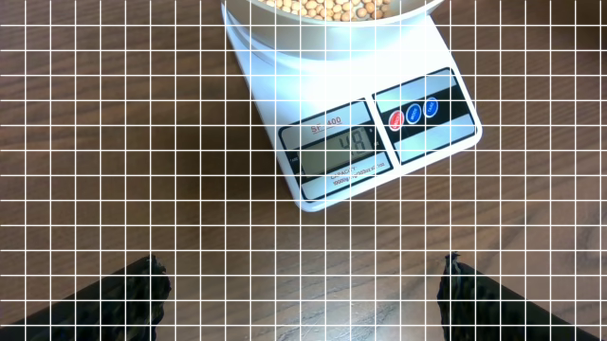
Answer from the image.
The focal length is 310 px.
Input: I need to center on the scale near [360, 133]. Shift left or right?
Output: right
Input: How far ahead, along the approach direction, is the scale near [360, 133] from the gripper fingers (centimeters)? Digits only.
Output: 13.7
